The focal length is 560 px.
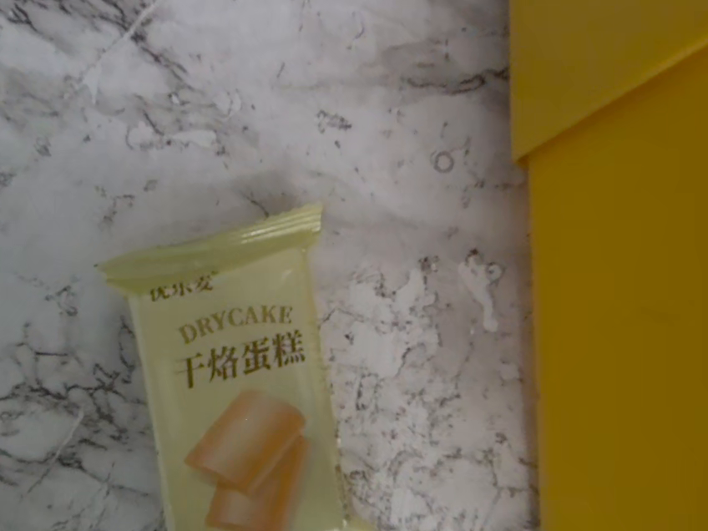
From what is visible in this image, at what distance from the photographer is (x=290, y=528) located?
12.5 cm

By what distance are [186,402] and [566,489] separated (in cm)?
9.2

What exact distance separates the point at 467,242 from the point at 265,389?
0.067 metres

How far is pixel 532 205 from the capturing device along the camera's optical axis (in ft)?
0.516

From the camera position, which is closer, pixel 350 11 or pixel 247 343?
pixel 247 343

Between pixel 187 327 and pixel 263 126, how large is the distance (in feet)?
0.180

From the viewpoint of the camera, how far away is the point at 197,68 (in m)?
0.145

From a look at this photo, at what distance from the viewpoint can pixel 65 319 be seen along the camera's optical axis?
129 mm

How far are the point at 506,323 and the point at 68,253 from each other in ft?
0.379

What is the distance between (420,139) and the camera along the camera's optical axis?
0.159 meters

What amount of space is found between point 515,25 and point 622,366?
8.3cm

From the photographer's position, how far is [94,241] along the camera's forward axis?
0.438 feet

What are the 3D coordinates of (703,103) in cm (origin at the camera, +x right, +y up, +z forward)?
(5.4, 2.4, 10.9)

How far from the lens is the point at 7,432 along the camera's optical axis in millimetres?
122

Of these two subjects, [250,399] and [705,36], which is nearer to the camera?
[705,36]

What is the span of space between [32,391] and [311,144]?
0.093 m

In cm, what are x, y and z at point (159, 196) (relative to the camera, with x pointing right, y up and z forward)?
(-5.0, 1.7, 13.9)

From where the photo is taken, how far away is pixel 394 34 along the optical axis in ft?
0.527

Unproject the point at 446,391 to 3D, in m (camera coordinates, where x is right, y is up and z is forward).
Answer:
(0.023, -0.032, 0.154)

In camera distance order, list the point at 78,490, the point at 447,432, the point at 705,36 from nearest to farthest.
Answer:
the point at 705,36 < the point at 78,490 < the point at 447,432

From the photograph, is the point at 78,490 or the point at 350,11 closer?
the point at 78,490

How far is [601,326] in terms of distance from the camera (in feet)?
0.437

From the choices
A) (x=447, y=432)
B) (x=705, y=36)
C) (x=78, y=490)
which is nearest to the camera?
(x=705, y=36)
